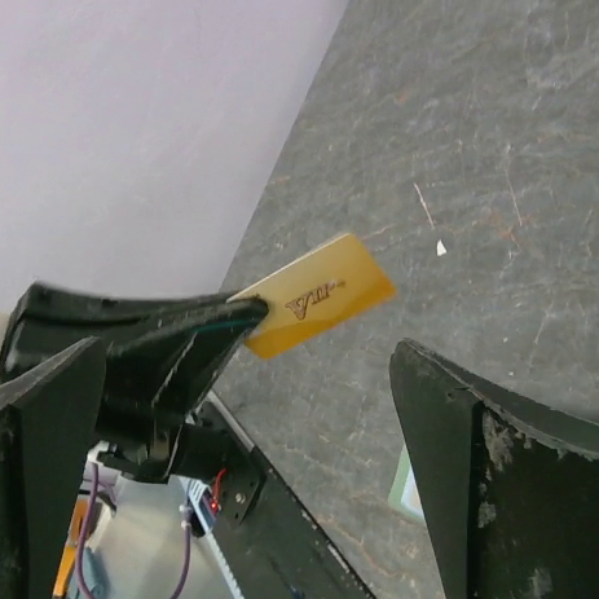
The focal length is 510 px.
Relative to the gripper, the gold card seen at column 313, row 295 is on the right.
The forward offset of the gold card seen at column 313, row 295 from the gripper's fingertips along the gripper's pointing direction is 0.078 m.
